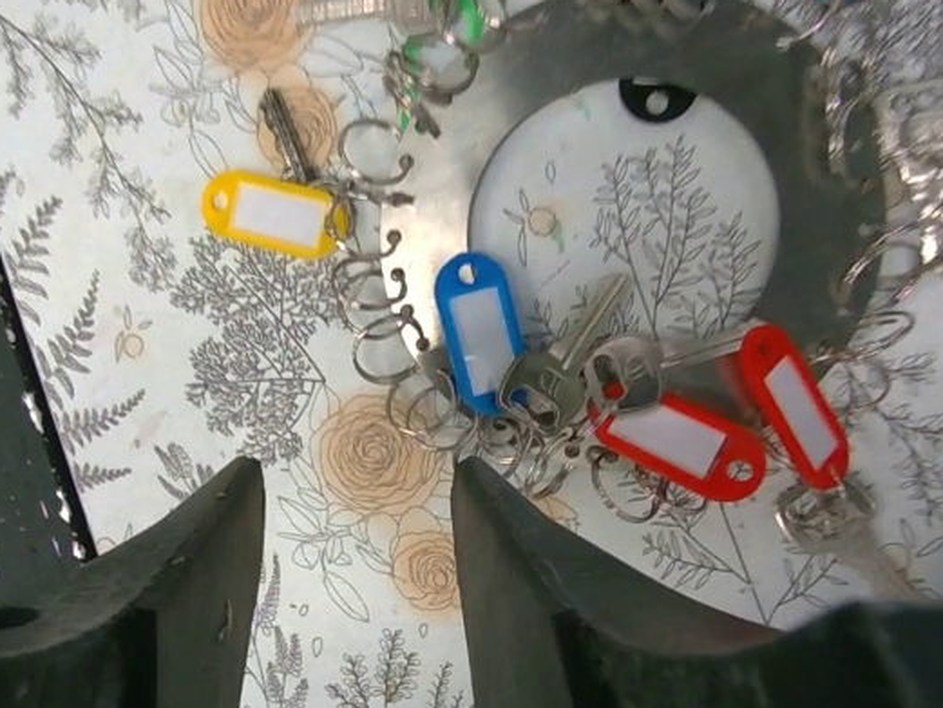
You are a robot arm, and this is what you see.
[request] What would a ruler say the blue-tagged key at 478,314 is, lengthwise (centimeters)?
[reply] 4.9cm
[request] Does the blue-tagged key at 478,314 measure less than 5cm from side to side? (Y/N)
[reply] Y
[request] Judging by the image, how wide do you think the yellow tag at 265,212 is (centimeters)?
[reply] 2.1cm
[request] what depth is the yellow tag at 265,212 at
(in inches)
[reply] 9.8in
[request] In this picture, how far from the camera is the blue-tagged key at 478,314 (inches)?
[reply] 9.2in
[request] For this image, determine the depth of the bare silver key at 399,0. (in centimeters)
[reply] 23.7cm
